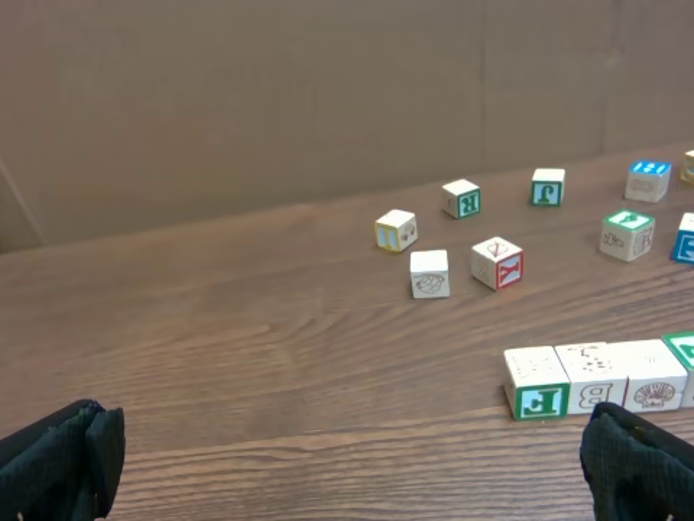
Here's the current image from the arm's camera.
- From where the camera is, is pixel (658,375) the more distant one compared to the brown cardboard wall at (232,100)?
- No
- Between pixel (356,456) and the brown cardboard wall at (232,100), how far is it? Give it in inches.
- 17.7 inches
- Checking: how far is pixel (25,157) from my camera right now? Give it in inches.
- 24.1 inches
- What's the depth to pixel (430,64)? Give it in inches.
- 21.5 inches
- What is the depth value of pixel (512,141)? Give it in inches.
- 23.3 inches
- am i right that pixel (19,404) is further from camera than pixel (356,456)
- Yes
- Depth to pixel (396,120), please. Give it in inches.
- 22.8 inches
